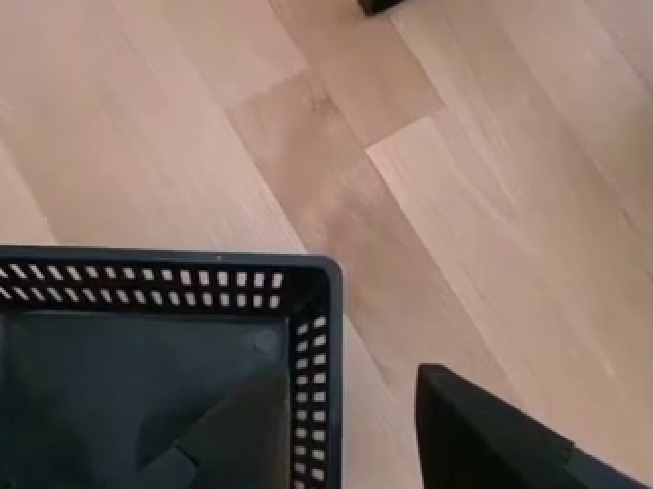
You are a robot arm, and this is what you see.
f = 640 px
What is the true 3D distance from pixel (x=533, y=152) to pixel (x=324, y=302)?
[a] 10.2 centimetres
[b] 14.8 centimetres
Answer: b
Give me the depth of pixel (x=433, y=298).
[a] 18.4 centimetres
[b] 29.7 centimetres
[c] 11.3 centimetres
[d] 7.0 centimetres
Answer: b
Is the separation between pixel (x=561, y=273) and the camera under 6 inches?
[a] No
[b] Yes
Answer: a
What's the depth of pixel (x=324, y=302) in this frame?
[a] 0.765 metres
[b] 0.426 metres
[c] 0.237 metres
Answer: c
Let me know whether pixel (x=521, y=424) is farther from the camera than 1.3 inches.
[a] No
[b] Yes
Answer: b
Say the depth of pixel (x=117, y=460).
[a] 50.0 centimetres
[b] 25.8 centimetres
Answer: b
